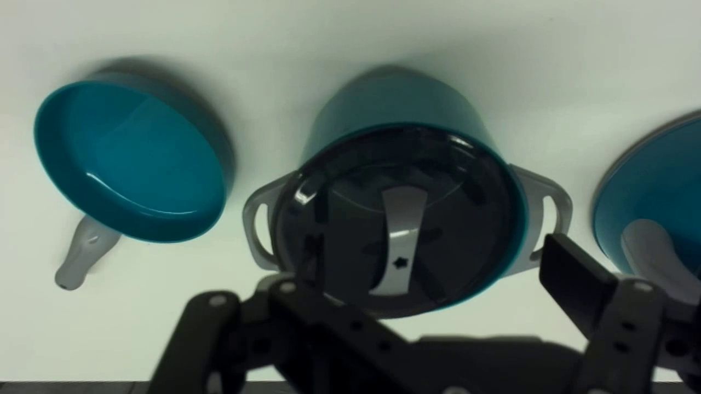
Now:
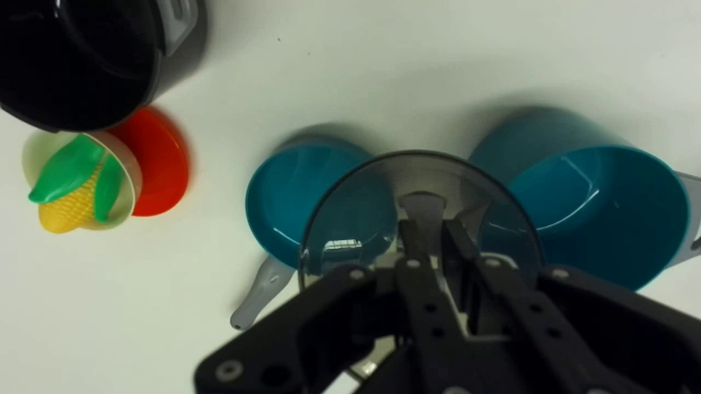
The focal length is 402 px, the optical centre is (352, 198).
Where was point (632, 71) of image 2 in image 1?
[513, 36]
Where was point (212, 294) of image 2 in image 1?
[36, 247]
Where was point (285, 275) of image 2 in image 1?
[107, 237]
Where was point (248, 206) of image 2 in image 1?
[42, 150]
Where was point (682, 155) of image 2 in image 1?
[562, 146]
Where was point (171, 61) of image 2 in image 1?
out of view
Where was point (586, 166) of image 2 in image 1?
hidden
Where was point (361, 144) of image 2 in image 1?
[189, 88]
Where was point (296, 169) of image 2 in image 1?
[111, 110]
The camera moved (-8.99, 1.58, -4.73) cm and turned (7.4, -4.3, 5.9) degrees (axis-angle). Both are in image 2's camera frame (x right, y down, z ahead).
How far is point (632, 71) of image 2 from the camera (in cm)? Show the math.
Match in image 1: (513, 36)
Lens distortion: small
With the camera's turn undone = (513, 36) rotated by (-7.4, 4.3, -5.9) degrees = (526, 73)
Disparity in x = 526 - 632 = -106 px
Pixels from centre = 526 - 352 = 174 px
Depth = (focal length * move right - pixels from centre * move ahead) / disparity = (402 * (-8.99) - 174 * (-4.73)) / (-106) = (-3613.98 - (-823.02)) / (-106) = -2790.96 / (-106) = 26.3 cm
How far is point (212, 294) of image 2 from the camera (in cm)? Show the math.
Match in image 1: (36, 247)
Lens distortion: small
With the camera's turn undone = (36, 247) rotated by (-7.4, 4.3, -5.9) degrees = (83, 327)
Disparity in x = 83 - 212 = -129 px
Pixels from centre = 83 - 352 = -269 px
Depth = (focal length * move right - pixels from centre * move ahead) / disparity = (402 * (-8.99) - (-269) * (-4.73)) / (-129) = (-3613.98 - 1272.37) / (-129) = -4886.35 / (-129) = 37.9 cm
